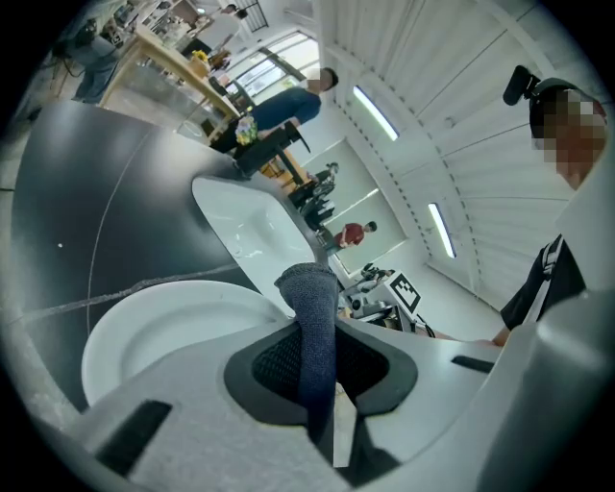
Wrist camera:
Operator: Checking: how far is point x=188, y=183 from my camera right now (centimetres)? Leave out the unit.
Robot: 15.3
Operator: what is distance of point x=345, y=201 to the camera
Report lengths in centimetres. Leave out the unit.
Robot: 411.7
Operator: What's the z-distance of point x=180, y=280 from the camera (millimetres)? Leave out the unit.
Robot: 93
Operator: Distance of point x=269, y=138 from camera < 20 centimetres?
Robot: no
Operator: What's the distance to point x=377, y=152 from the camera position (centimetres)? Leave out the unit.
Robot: 347.9
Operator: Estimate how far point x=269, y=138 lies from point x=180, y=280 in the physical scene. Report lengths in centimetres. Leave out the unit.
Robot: 36.2
